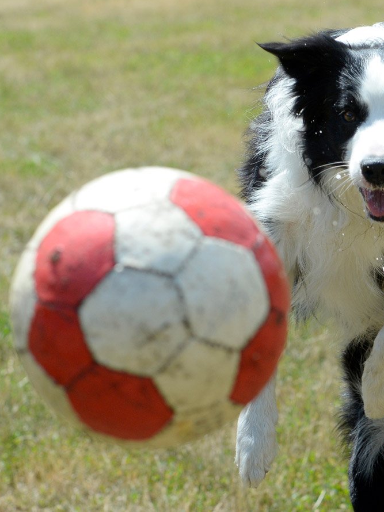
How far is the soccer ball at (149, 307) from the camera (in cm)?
346.8
